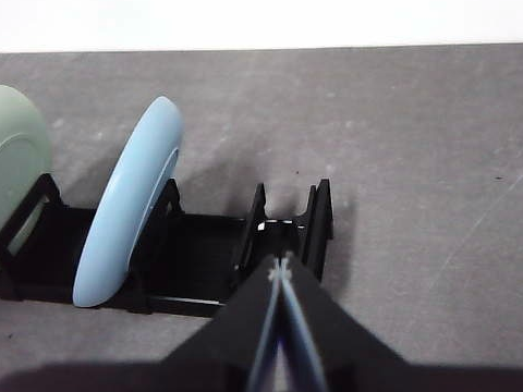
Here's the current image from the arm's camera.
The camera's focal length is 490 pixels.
Prompt: What would a ruler say the blue plate is, lengthwise, in metres?
Response: 0.183

Prompt: how far away is the blue plate from the camera in this shot
I need it in metres.
Response: 0.370

